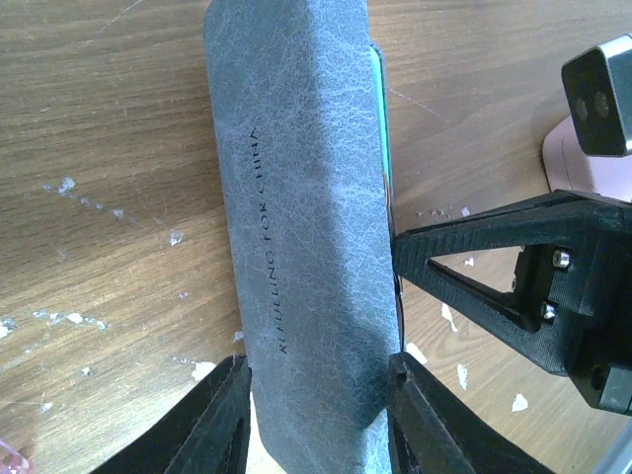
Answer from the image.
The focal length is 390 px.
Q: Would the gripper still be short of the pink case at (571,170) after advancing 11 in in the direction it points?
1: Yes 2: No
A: 2: No
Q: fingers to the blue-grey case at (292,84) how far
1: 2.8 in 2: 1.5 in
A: 1: 2.8 in
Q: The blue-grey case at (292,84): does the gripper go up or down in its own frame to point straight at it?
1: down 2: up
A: 2: up
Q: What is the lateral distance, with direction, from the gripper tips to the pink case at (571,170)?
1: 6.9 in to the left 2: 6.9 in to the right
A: 2: 6.9 in to the right
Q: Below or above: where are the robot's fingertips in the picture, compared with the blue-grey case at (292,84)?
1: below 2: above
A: 1: below
